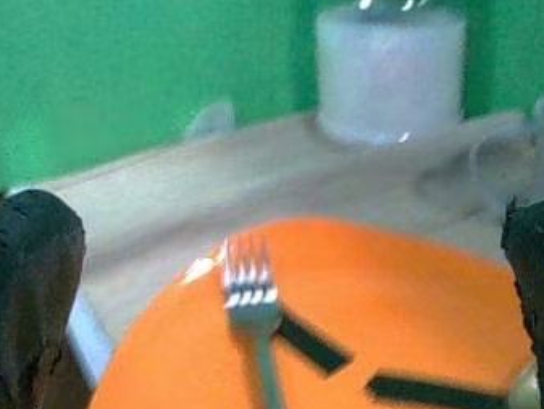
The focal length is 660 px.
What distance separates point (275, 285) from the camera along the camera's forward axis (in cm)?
32.1

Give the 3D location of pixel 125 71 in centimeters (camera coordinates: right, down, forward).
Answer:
(-11.0, -9.9, 48.3)

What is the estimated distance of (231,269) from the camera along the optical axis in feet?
1.078

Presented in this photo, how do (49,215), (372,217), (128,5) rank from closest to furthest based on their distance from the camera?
(49,215) < (372,217) < (128,5)

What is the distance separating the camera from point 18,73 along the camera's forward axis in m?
0.456

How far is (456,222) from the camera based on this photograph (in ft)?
1.221

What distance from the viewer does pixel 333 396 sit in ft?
0.866

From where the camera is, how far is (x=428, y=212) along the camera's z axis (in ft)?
1.258

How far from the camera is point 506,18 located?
0.452 meters

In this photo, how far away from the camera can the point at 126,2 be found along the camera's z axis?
0.464 m

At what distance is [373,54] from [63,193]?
23.4 cm

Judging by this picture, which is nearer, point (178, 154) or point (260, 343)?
point (260, 343)

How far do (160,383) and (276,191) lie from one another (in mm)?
170

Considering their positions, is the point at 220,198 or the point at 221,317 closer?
the point at 221,317

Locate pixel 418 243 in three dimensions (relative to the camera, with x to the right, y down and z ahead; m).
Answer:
(0.075, 0.020, 0.339)

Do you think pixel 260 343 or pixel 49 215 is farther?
pixel 260 343

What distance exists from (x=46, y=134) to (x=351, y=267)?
0.268m

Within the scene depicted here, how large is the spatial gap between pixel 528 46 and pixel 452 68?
0.051 m

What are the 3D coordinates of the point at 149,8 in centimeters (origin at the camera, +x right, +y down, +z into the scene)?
(-9.0, -14.3, 47.2)

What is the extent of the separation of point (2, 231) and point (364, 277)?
10.24 inches

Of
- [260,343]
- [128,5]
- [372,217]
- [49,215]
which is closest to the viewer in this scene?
[49,215]

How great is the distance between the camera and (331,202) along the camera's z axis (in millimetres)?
401

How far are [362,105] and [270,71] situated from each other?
0.095 m
